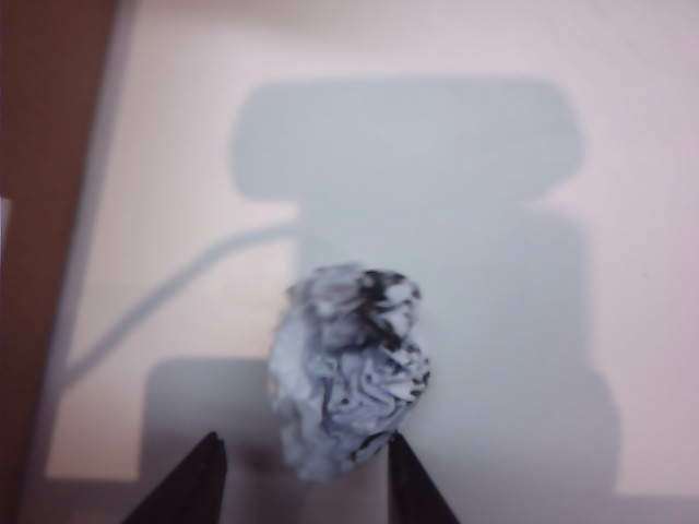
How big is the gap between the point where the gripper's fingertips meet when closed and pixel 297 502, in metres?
0.032

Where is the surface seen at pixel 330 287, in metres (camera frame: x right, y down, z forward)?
(-0.005, 0.006, 0.101)

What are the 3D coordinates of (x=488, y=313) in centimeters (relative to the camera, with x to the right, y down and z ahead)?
(3.2, 1.3, 12.0)

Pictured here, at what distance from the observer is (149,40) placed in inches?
4.85

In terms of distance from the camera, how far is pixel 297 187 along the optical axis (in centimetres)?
12.2

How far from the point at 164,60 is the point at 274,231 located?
0.050 meters

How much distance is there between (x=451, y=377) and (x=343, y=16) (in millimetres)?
92

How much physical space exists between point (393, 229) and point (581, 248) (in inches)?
1.78

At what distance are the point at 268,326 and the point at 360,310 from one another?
3.4 cm

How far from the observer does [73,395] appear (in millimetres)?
121

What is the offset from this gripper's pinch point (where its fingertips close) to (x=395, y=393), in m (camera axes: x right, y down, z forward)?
(0.017, -0.011, 0.001)

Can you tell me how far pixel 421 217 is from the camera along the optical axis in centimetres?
12.1

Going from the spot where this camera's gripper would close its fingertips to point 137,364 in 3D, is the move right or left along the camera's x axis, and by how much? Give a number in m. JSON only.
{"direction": "left", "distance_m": 0.044}

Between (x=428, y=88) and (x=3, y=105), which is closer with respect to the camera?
(x=3, y=105)

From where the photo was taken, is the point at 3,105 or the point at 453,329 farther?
the point at 453,329

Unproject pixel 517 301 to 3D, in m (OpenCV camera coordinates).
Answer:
(0.039, 0.010, 0.120)

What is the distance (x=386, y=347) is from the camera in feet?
0.315

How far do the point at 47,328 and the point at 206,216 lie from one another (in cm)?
4.6

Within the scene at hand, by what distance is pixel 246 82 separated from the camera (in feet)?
0.402

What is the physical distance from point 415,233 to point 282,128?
0.042 metres

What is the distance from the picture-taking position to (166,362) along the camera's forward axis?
121 millimetres

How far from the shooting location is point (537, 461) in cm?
11.9

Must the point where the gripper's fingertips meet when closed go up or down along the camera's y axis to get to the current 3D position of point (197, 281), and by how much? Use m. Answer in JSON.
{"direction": "up", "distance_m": 0.032}

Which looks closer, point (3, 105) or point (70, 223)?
point (3, 105)

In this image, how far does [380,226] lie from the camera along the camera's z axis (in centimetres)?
12.1
